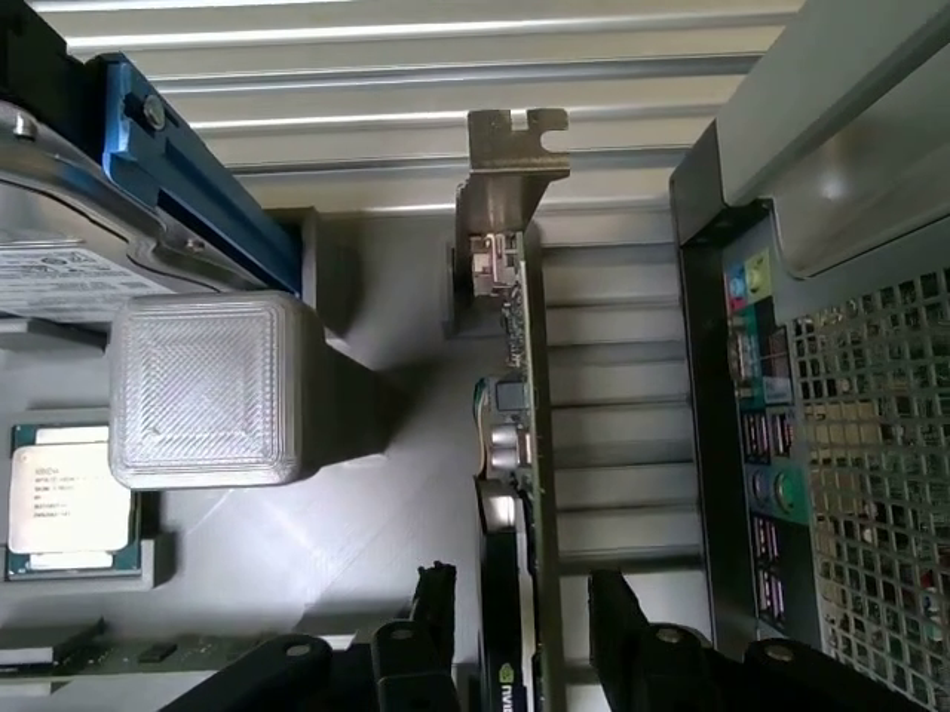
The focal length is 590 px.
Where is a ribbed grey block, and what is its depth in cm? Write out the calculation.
Pixel: (208, 389)
Opposite edges: (243, 293), (249, 485)
Size in pixels = √((249 - 243)² + (485 - 293)²) = 192 px
True size ≈ 2.8 cm
Depth = focal length × true size / size in pixels = 590 × 2.8 / 192 = 8.6 cm
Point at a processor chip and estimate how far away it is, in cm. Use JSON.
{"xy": [67, 497], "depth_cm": 20.5}
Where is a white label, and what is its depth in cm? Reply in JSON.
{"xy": [67, 260], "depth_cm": 13.5}
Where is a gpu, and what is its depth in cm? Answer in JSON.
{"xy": [517, 445], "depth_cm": 14.4}
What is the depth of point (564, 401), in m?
0.229
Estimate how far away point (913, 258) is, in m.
0.121
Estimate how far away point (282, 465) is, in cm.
8.2
